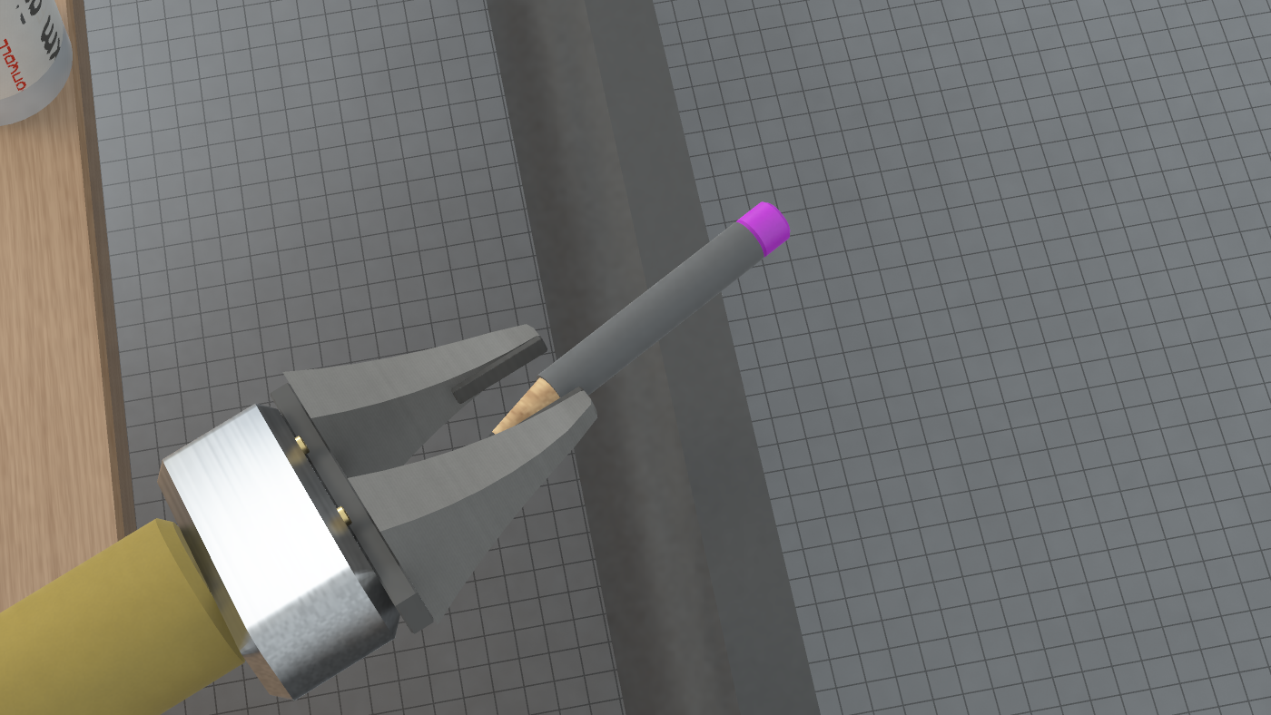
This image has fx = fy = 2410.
[INFO] the surface at (x=1146, y=321) or the marker at (x=656, y=311) in front: The marker at (x=656, y=311)
[INFO] closer one (the surface at (x=181, y=184), the surface at (x=282, y=447)): The surface at (x=282, y=447)
[INFO] the marker at (x=656, y=311) to the surface at (x=173, y=478) straight line: 5.1 inches
[INFO] depth reading for the surface at (x=79, y=677): 22.3 inches
[INFO] line length the surface at (x=181, y=184) to the surface at (x=110, y=154): 2.1 inches
